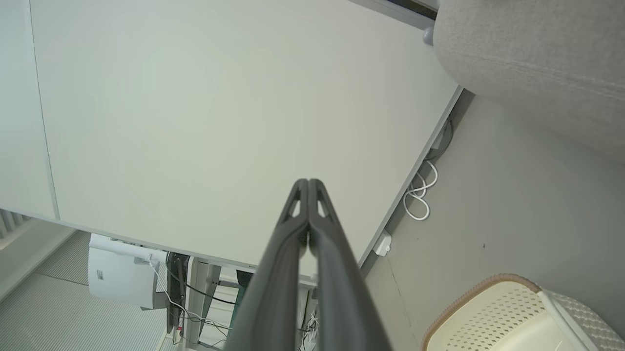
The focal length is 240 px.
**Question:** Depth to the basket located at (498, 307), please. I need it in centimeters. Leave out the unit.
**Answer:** 40.7

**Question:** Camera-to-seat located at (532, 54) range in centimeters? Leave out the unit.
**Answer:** 20.0

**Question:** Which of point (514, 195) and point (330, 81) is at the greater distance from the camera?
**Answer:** point (330, 81)

